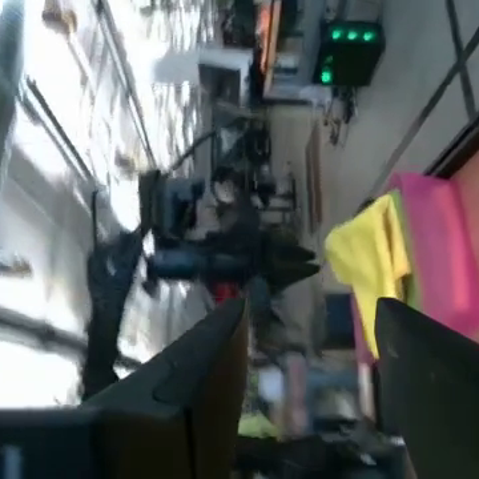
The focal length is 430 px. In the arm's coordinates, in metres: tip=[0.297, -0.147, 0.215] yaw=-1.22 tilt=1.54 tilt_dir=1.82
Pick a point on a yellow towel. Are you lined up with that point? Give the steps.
Yellow towel: pixel (366, 248)
Spot straight below the gripper: right of the picture
Error right in the picture ≈ -0.389 m
Error up in the picture ≈ -0.094 m
Picture right, in the arm's axes = (cos(yaw), sin(yaw)) = (cos(-1.22), sin(-1.22)) = (0.344, -0.939)
Picture up, in the arm's axes = (-sin(yaw), cos(yaw)) = (0.939, 0.344)
Move = error right × picture right + error up × picture up = -0.389 × (0.344, -0.939) + (-0.094) × (0.939, 0.344) = (-0.222, 0.333) m
Goal = tip + move = (0.297, -0.147) + (-0.222, 0.333) = (0.075, 0.186) m
Distance to move = √((-0.222)² + 0.333²) = 0.400 m
Lined up (within 0.02 m)? 0.400 ≥ 0.02, so no
